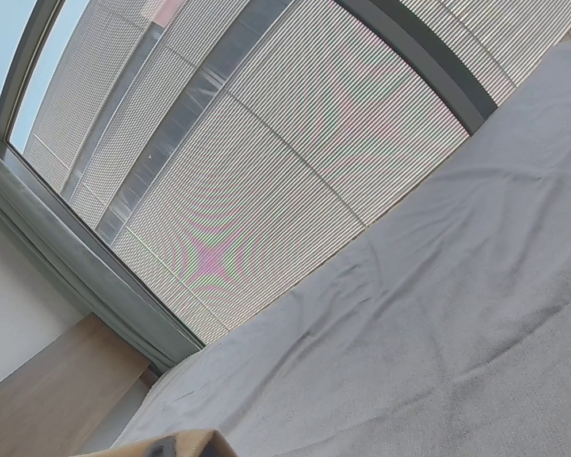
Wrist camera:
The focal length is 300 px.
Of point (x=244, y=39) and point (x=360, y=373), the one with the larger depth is point (x=244, y=39).
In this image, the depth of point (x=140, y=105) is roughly 43.2 in.
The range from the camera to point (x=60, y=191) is 49.0 in.
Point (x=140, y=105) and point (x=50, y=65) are 24.1 in apart.
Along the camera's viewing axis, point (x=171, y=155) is 44.4 in out.
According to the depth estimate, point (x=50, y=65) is 43.1 in from the camera.
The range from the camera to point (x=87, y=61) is 42.3 in.
